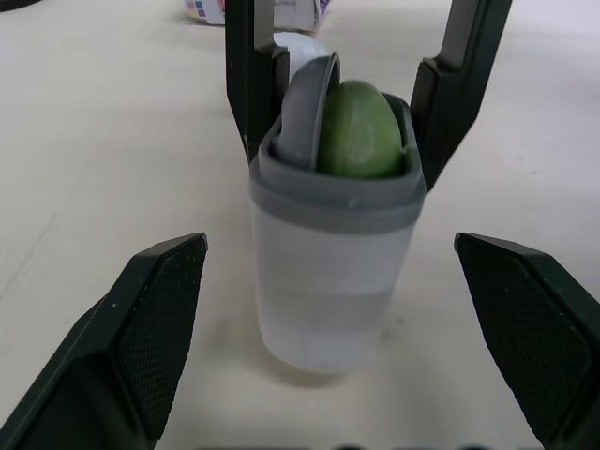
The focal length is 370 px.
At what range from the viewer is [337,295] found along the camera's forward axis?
90mm

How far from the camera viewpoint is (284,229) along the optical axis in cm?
8.0

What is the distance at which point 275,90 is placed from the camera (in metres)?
0.106

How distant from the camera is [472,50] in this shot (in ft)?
0.287

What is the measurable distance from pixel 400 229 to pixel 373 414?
6.3cm

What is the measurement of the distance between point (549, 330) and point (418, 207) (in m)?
0.034

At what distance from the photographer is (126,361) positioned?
5.9 cm

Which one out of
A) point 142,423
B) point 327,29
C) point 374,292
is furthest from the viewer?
point 327,29

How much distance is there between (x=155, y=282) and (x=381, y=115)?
0.059 meters

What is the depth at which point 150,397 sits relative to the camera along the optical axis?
0.066 meters

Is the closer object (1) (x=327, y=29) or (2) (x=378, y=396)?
(2) (x=378, y=396)

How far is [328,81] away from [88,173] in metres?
0.172

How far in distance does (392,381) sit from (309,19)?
0.279 metres

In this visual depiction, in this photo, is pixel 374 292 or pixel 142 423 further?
pixel 374 292

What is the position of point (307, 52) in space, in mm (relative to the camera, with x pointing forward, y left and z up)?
(228, -4, 105)

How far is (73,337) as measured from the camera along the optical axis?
2.33 inches

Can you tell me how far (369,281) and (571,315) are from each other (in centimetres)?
4.0

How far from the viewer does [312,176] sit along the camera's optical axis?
0.077 m

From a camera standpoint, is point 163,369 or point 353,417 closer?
point 163,369

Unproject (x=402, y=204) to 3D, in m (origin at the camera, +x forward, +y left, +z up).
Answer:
(0.078, -0.021, 0.004)

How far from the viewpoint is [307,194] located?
0.076m

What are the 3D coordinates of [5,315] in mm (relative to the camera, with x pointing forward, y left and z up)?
(149, 121, -38)

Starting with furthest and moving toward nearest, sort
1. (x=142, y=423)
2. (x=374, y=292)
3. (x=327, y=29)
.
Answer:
(x=327, y=29) → (x=374, y=292) → (x=142, y=423)
